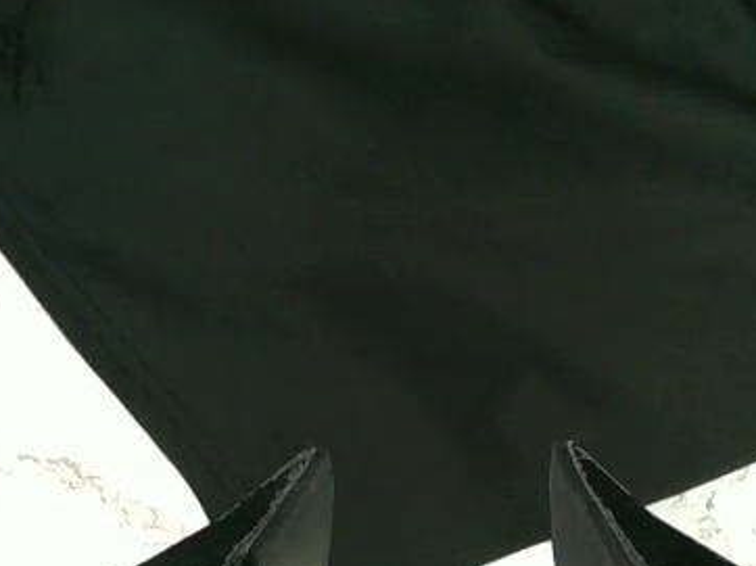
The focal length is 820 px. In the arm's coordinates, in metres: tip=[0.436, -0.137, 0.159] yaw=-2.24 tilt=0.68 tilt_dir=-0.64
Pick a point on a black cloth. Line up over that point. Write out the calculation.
Black cloth: pixel (431, 172)
Where the gripper would land: (452, 335)
Error right in the image ~ -0.006 m
Error up in the image ~ 0.056 m
Image right, in the arm's axes = (cos(yaw), sin(yaw)) = (cos(-2.24), sin(-2.24)) = (-0.620, -0.784)
Image up, in the arm's axes = (-sin(yaw), cos(yaw)) = (0.784, -0.620)
Move = error right * image right + error up * image up = -0.006 * (-0.620, -0.784) + 0.056 * (0.784, -0.620) = (0.048, -0.030) m
Goal = tip + move = (0.436, -0.137) + (0.048, -0.030) = (0.484, -0.167) m
Length of the move = sqrt(0.048**2 + (-0.030)**2) = 0.057 m
Already lined up (within 0.02 m)? 0.057 >= 0.02, so no
